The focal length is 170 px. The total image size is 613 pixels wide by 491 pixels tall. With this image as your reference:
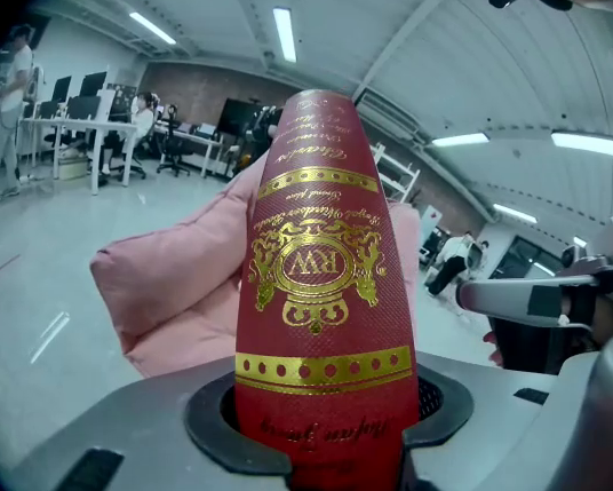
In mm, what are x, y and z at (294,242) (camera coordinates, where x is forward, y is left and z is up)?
(68, 5, 1)

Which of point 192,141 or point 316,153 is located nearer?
point 316,153

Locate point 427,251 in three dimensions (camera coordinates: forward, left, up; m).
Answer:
(3.915, -3.156, -0.093)

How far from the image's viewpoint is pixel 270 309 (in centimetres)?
6.3

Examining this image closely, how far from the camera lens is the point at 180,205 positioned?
1906 millimetres

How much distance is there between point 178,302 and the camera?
293mm

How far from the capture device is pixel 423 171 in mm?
3644

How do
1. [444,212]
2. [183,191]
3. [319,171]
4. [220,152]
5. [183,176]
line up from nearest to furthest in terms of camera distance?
1. [319,171]
2. [183,191]
3. [183,176]
4. [220,152]
5. [444,212]

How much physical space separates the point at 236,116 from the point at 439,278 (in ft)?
16.351

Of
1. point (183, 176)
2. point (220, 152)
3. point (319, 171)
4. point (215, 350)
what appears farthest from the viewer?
point (220, 152)

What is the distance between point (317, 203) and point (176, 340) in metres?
0.356

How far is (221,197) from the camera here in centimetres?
46.7

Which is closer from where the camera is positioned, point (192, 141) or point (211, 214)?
point (211, 214)

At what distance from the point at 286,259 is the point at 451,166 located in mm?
5380

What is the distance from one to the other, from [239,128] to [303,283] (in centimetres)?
409.7

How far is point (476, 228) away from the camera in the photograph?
4.077 metres

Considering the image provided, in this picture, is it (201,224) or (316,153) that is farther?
(201,224)

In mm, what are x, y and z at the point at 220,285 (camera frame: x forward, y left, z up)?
(422, 225, -99)

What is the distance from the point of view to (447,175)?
350.3 cm

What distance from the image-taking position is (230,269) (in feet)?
1.475

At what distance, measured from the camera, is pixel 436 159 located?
3.379m

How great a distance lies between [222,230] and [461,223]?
19.880 feet

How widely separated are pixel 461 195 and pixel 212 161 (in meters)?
6.336
